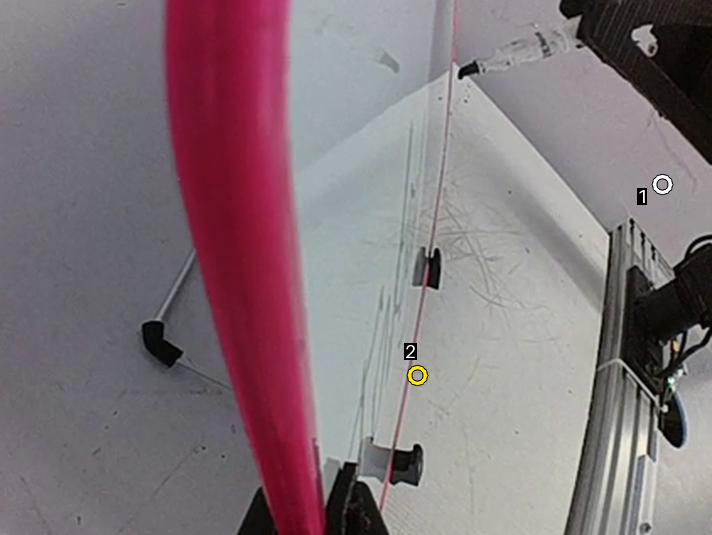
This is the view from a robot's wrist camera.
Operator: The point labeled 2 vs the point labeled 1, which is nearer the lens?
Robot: The point labeled 2
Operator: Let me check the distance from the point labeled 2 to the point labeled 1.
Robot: 54.4 cm
